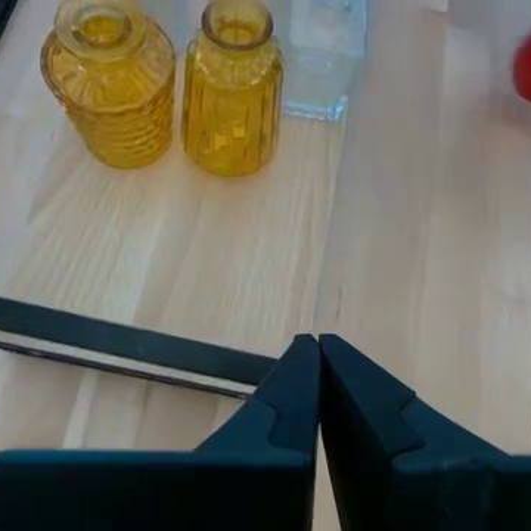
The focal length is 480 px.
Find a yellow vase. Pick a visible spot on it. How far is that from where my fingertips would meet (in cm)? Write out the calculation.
Where the fingertips would meet: at (313, 354), depth ≈ 11.0 cm
Yellow vase: at (233, 56), depth ≈ 23.6 cm
Ahead = object depth - fingertip depth = 23.6 - 11.0 = 12.6 cm
Right of the fingertips ≈ -2.8 cm
Down from the fingertips ≈ -12.5 cm
Straight-line distance = √(ahead² + right² + down²) = √(12.6² + (-2.8)² + (-12.5)²) = 18.0 cm
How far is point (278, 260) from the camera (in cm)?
31.7
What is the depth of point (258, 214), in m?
0.325
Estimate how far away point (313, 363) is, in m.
0.087
